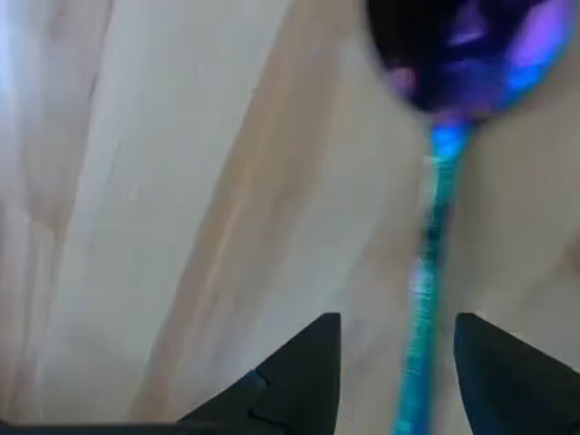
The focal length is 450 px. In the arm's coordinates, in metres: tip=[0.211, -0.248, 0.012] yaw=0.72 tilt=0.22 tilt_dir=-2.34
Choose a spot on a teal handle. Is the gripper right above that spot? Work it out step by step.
Teal handle: pixel (432, 247)
Going straight down, the gripper lands at: (411, 288)
Error right in the picture ≈ 0.006 m
Error up in the picture ≈ 0.015 m
Picture right, in the arm's axes = (cos(yaw), sin(yaw)) = (cos(0.72), sin(0.72)) = (0.752, 0.659)
Picture up, in the arm's axes = (-sin(yaw), cos(yaw)) = (-0.659, 0.752)
Move = error right × picture right + error up × picture up = 0.006 × (0.752, 0.659) + 0.015 × (-0.659, 0.752) = (-0.005, 0.015) m
New position = tip + move = (0.211, -0.248) + (-0.005, 0.015) = (0.206, -0.233) m
Distance to move = √((-0.005)² + 0.015²) = 0.016 m
Lined up (within 0.02 m)? 0.016 < 0.02, so yes
